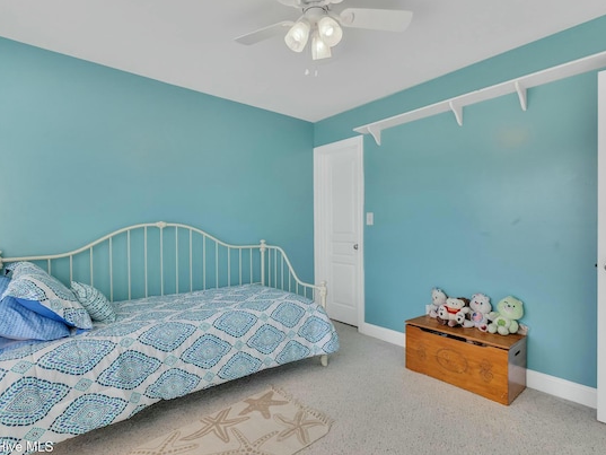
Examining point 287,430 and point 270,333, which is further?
point 270,333

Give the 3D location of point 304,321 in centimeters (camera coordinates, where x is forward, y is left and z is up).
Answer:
(248, -1, -71)

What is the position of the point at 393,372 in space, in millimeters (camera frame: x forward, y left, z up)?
(2502, -694, -1106)

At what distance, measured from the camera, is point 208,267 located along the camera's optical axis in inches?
123

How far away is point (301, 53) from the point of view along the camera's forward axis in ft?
7.78

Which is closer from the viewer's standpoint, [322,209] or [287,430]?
[287,430]

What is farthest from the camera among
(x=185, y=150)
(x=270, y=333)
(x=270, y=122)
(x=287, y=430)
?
(x=270, y=122)

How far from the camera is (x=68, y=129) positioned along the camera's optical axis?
2.43 meters

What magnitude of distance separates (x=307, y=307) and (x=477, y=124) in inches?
75.7

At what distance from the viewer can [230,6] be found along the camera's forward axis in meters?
1.85

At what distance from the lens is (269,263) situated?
11.7ft

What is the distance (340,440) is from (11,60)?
3.12 metres

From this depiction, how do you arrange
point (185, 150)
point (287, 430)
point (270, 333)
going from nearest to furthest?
1. point (287, 430)
2. point (270, 333)
3. point (185, 150)

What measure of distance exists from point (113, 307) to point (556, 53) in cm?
345

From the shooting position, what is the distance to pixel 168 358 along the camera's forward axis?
1.89 meters

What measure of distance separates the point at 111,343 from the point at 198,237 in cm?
142

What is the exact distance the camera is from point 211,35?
2.15 meters

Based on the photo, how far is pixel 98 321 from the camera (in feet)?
6.64

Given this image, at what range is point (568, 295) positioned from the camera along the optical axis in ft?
6.81

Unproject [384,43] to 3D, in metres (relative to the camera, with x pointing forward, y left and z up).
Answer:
(2.19, -0.55, 1.23)

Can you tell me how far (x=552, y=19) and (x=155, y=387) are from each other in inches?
124

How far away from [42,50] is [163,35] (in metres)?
0.93

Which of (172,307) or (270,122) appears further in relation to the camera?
(270,122)
